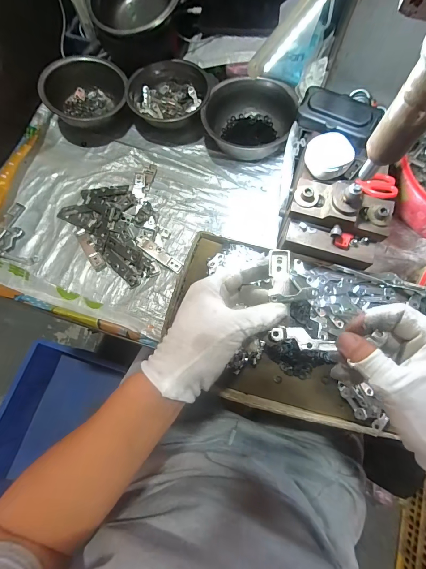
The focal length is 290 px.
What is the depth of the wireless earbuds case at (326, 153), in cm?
38.8
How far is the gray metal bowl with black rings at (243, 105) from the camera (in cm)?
51.3
